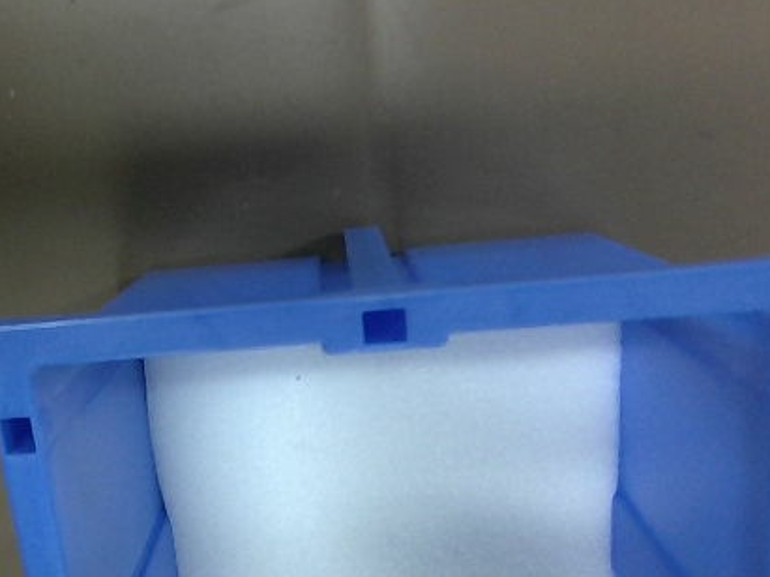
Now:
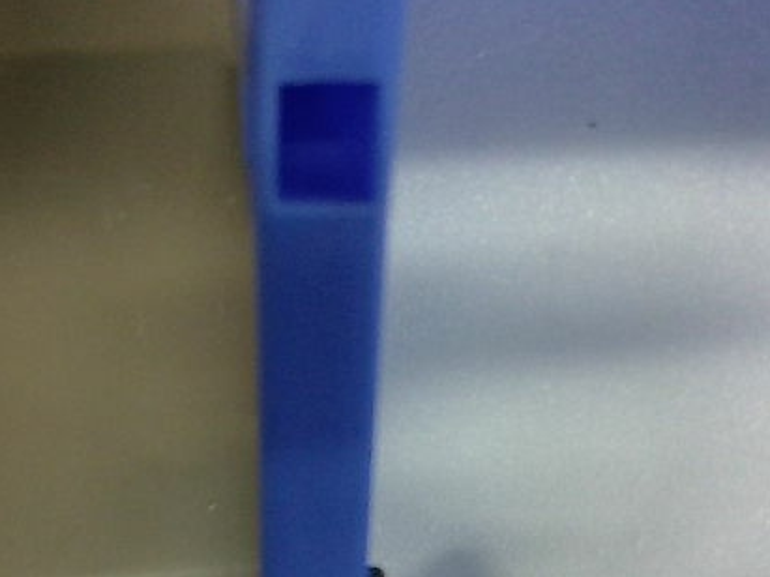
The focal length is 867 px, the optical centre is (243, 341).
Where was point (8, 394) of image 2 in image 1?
hidden
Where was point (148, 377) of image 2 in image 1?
hidden
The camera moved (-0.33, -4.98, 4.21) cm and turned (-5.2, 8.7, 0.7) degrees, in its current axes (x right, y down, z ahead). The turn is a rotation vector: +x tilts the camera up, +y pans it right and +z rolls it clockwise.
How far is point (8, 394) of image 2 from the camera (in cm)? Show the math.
Match in image 1: hidden, so can't triangulate
Estimated depth ≈ 29.8 cm
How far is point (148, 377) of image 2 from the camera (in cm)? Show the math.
Match in image 1: hidden, so can't triangulate
Estimated depth ≈ 29.9 cm
